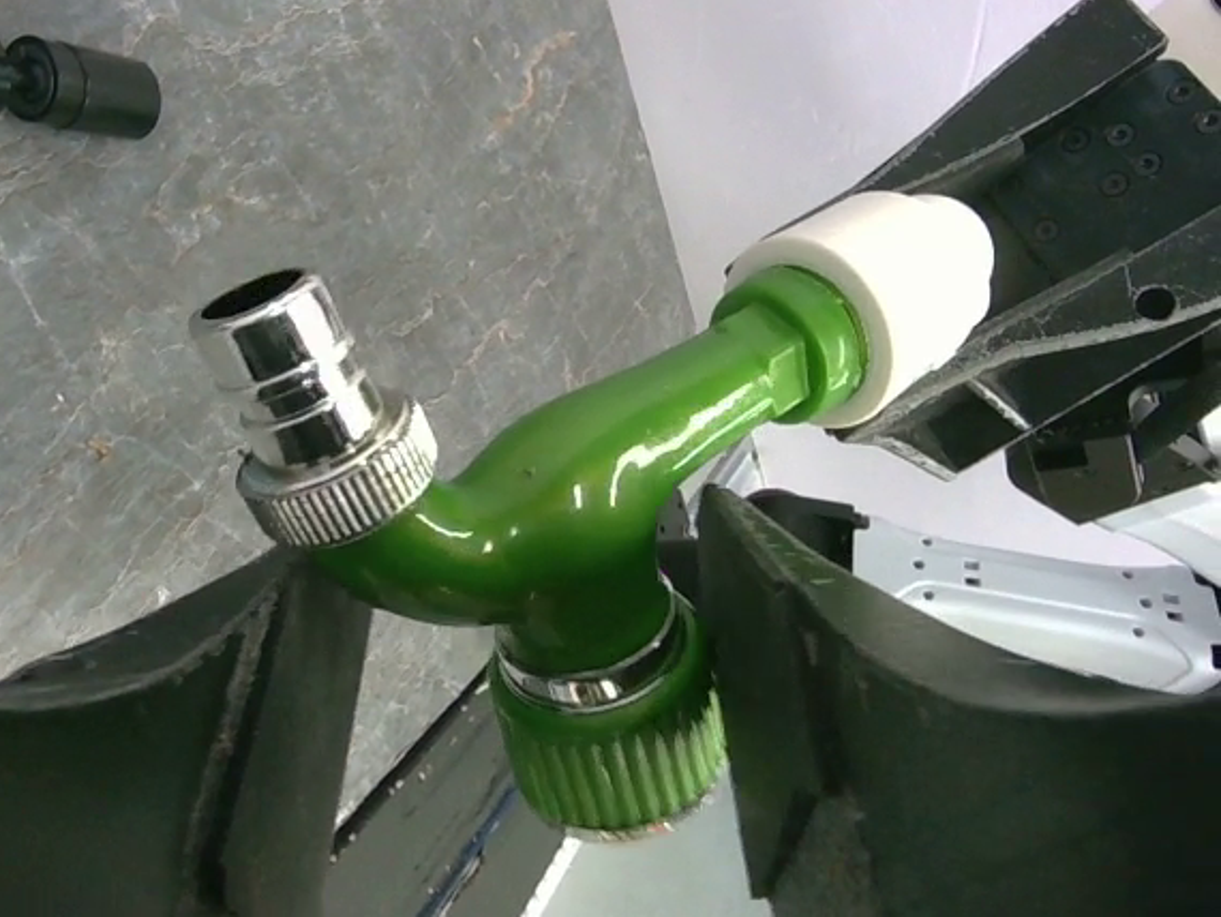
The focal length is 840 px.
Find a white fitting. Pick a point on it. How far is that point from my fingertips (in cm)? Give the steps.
Where the fingertips would meet: at (538, 510), depth ≈ 14.9 cm
White fitting: at (909, 258), depth ≈ 14.3 cm
Ahead = object depth − fingertip depth = 14.3 − 14.9 = -0.6 cm
Right of the fingertips ≈ 6.3 cm
Down from the fingertips ≈ -4.4 cm
Total distance = √(ahead² + right² + down²) = √((-0.6)² + 6.3² + (-4.4)²) = 7.7 cm
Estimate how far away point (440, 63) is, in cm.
48.1
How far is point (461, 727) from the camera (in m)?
0.41
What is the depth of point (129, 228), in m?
0.30
